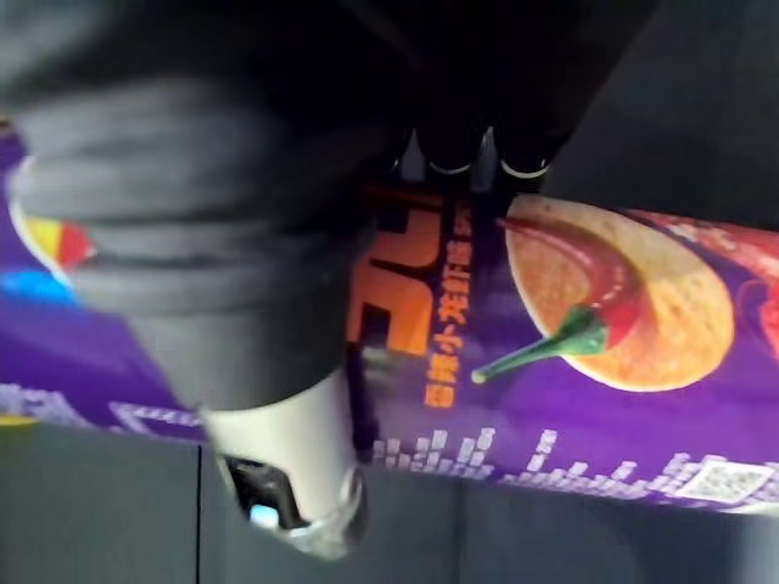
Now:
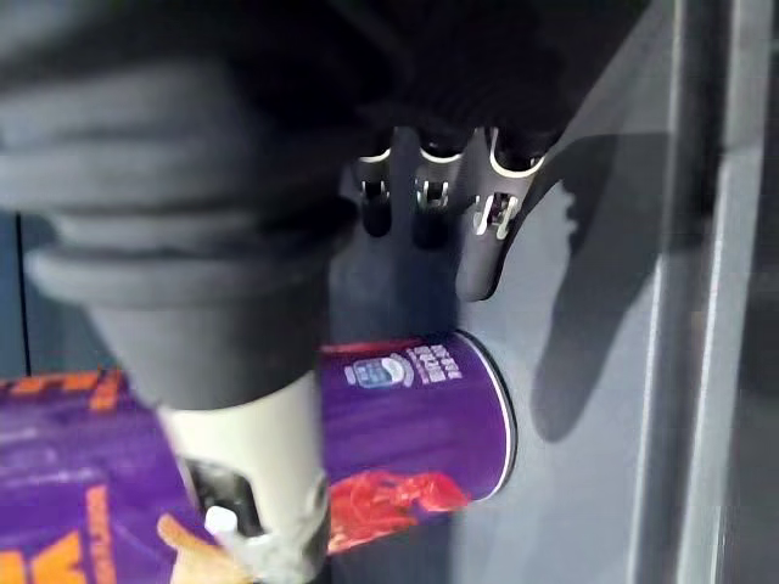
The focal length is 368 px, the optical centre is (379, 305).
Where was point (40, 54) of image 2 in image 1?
on the gripper
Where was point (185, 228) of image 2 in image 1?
moved
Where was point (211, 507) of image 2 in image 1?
on the gripper
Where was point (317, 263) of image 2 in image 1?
on the gripper
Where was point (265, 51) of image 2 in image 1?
on the gripper
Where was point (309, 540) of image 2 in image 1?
on the gripper
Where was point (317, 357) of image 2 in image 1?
on the gripper
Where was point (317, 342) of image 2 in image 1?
on the gripper
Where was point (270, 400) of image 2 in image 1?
on the gripper
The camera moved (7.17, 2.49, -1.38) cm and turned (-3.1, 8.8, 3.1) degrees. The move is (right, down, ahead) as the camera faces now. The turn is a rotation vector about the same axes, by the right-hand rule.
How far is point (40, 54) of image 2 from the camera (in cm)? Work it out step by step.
Match in image 1: it moves with the camera, so can't triangulate
Estimated depth ≈ 3.5 cm
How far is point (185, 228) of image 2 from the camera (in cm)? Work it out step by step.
Match in image 1: it moved, so can't triangulate
Estimated depth ≈ 4.6 cm
